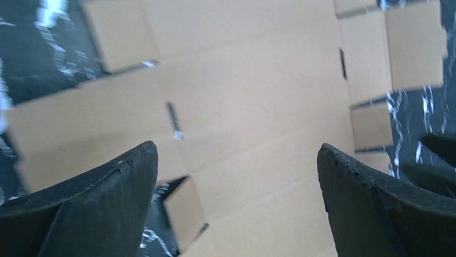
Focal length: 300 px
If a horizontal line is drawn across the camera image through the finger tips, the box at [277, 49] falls above it.
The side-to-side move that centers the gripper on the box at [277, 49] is 34 mm right.
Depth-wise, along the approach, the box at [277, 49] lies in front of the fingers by 129 mm.
